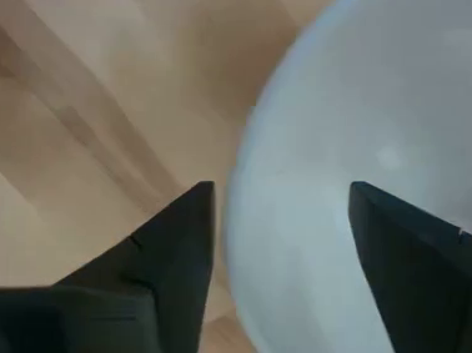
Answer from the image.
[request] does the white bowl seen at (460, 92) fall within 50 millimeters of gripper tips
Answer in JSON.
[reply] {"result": false}
